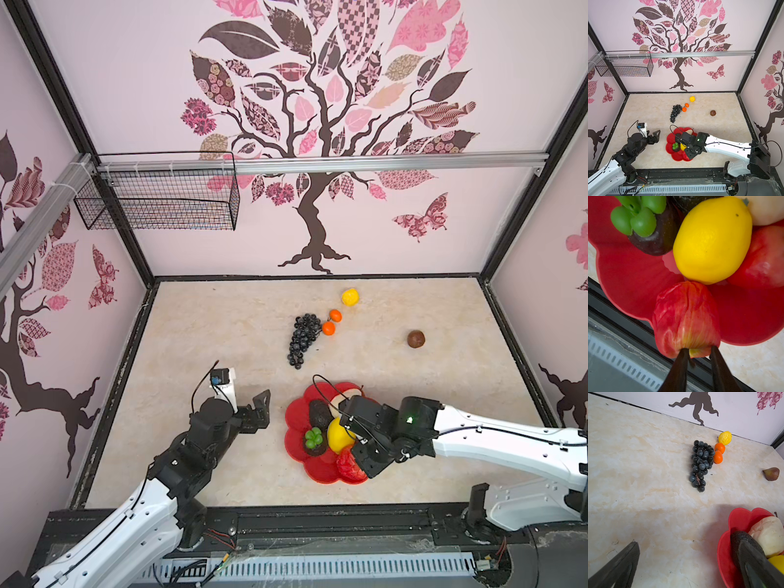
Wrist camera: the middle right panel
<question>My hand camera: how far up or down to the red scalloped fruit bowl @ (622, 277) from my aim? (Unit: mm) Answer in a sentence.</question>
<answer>The red scalloped fruit bowl @ (622, 277) is 41 mm up.</answer>
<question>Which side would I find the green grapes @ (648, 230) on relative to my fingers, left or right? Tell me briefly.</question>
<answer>Left, judging by the image.</answer>
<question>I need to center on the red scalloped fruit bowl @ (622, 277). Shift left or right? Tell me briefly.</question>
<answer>left</answer>
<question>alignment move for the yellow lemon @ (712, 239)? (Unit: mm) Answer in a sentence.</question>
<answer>Go 10 mm to the right and 82 mm up.</answer>
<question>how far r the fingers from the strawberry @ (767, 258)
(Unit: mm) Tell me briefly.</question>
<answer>Around 96 mm to the strawberry @ (767, 258).</answer>
